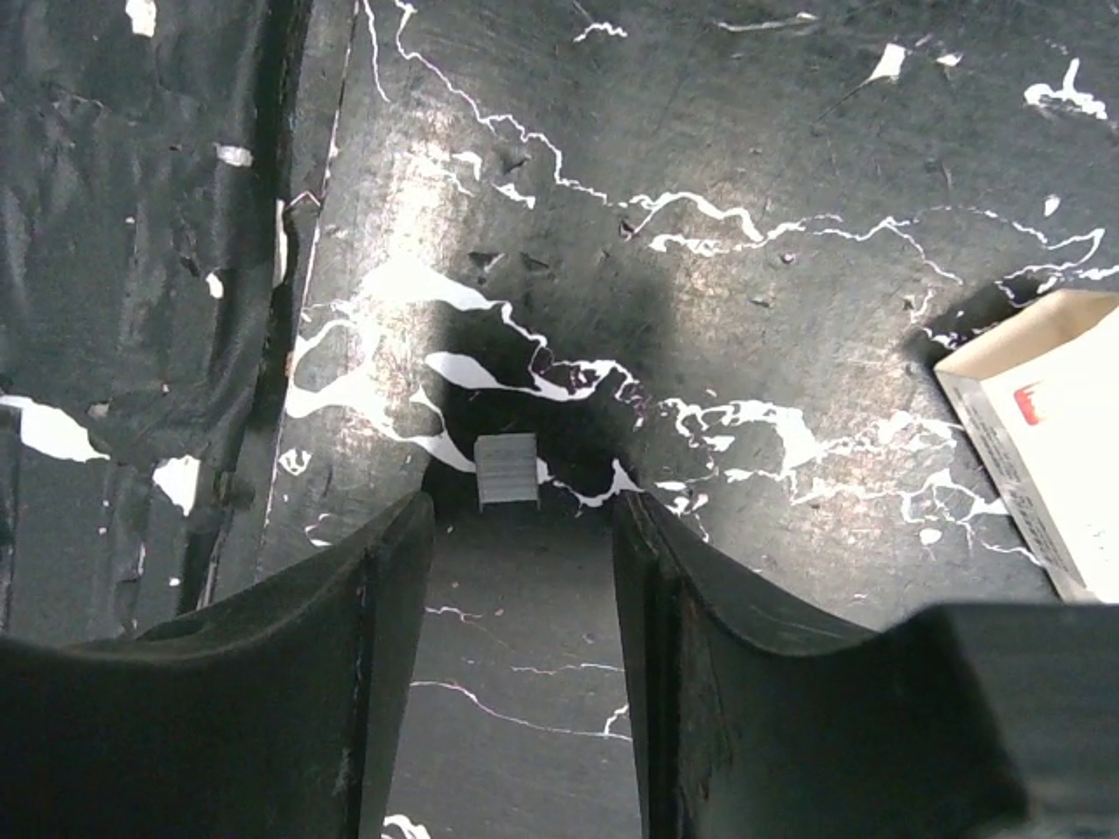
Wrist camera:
- What does the small ribbed strip measure across? Tell me briefly.
- I'd estimate 1.3 centimeters.
- From the staples @ (1049, 439), how far is the black marbled table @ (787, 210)? Tell me briefly.
- Looks like 6.5 centimeters.
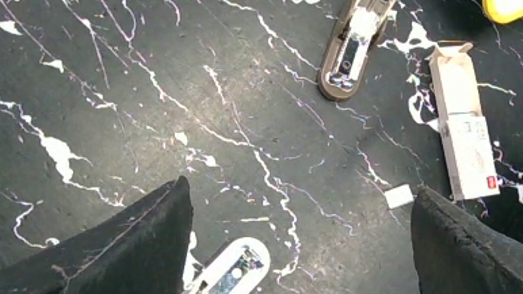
- What does the staples measure across? Tell me briefly.
- I'd estimate 3.2 centimeters.
- From the open stapler @ (367, 34), how far is the tiny white scrap @ (399, 197)? Tell me briefly.
- Looks like 10.9 centimeters.
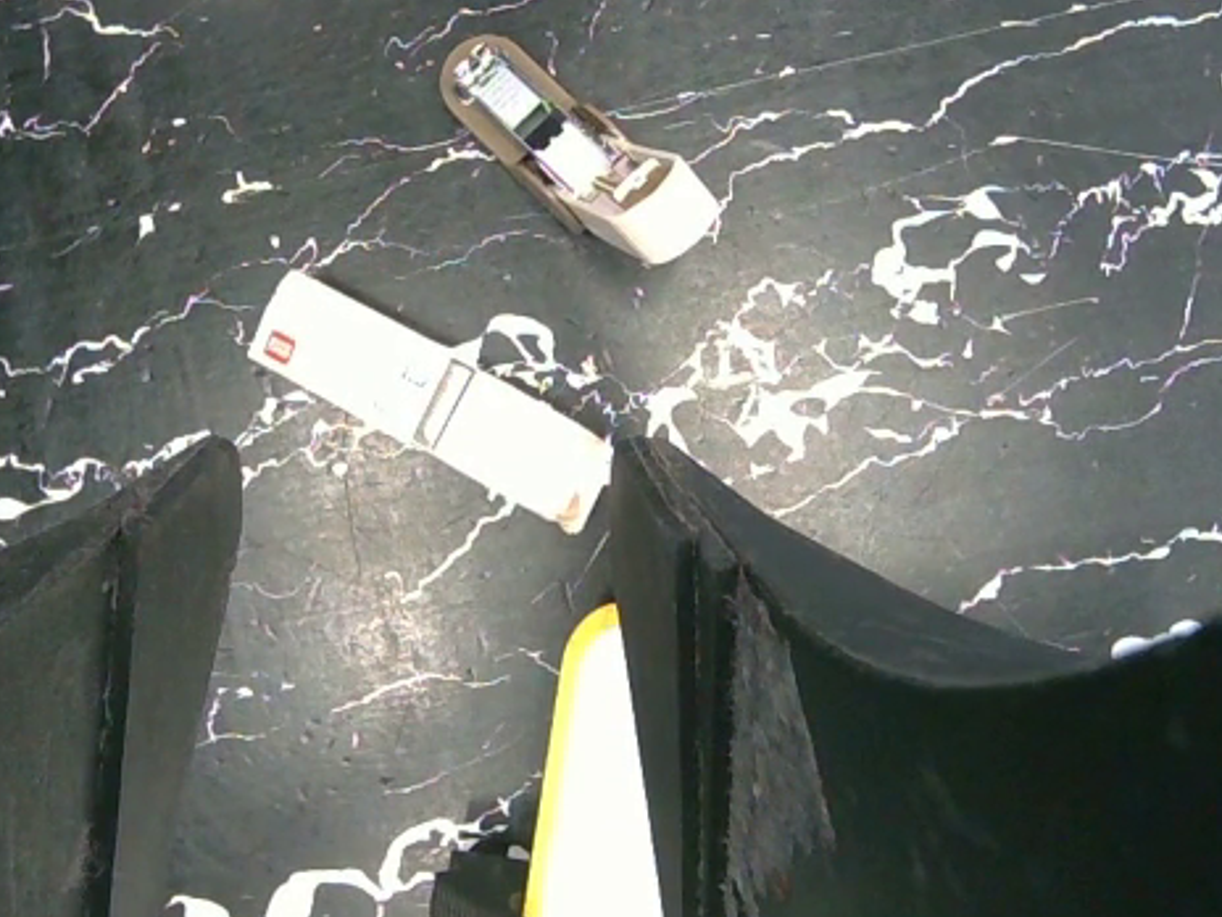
- What does the brown stapler measure across? Tell me briefly.
- I'd estimate 2.8 centimeters.
- From the yellow strip @ (593, 805), how far is the brown stapler @ (580, 183)? Tell me briefly.
- Looks like 16.2 centimeters.
